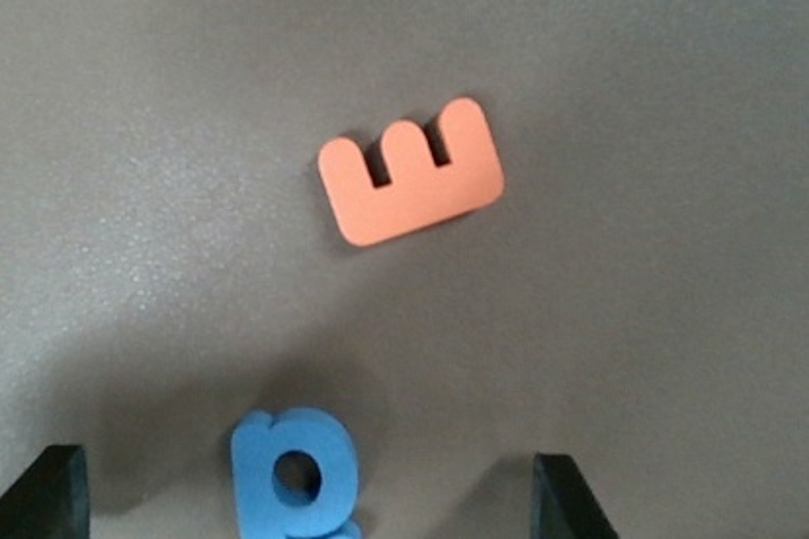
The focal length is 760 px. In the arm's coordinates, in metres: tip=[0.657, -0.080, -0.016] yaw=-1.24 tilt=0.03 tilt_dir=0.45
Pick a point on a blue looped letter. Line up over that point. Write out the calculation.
Blue looped letter: pixel (301, 538)
Spot straight below the gripper: (310, 489)
Gap right in the image ≈ 0.000 m
Gap up in the image ≈ -0.004 m
Image right, in the arm's axes = (cos(yaw), sin(yaw)) = (cos(-1.24), sin(-1.24)) = (0.325, -0.946)
Image up, in the arm's axes = (-sin(yaw), cos(yaw)) = (0.946, 0.325)
Move = gap right × image right + gap up × image up = 0.000 × (0.325, -0.946) + (-0.004) × (0.946, 0.325) = (-0.004, -0.001) m
Target = tip + move = (0.657, -0.080) + (-0.004, -0.001) = (0.653, -0.081) m
Length of the move = √((-0.004)² + (-0.001)²) = 0.004 m
Lined up before moving (within 0.02 m)? 0.004 < 0.02, so yes
